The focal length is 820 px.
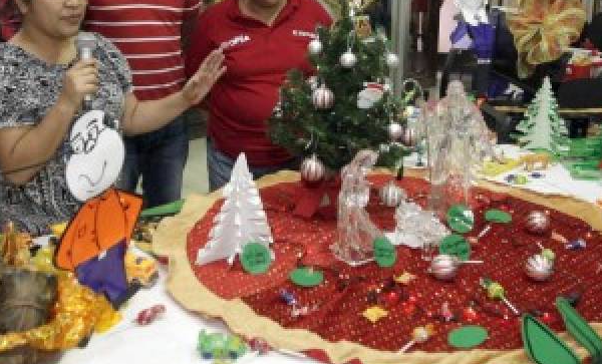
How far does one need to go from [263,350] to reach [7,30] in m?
1.60

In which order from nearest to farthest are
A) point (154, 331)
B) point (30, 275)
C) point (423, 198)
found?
point (30, 275)
point (154, 331)
point (423, 198)

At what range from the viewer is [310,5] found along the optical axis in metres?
2.52

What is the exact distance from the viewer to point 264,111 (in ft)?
7.75

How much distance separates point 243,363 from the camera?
4.58ft

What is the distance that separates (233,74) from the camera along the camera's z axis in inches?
95.0

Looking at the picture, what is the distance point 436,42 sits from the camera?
604 cm

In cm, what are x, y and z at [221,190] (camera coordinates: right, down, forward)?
(-22, 2, 226)

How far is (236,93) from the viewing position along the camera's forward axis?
7.87 feet

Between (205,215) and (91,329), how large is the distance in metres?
0.93

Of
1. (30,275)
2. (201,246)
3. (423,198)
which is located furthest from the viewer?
(423,198)

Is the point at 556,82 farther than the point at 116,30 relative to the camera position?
Yes

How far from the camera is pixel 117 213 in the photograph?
60.0 inches

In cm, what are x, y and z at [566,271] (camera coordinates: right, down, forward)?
(58, 19, 179)

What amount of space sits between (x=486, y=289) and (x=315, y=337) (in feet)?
1.35

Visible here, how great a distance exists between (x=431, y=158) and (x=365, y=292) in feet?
1.88

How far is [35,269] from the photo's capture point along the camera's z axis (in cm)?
124

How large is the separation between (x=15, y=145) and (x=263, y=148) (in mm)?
858

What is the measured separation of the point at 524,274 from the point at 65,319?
1.04m

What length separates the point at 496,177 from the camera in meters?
2.51

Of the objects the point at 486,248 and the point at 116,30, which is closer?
the point at 486,248

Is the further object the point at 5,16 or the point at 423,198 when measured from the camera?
the point at 5,16

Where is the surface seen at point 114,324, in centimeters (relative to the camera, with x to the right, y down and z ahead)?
(-34, 26, 151)
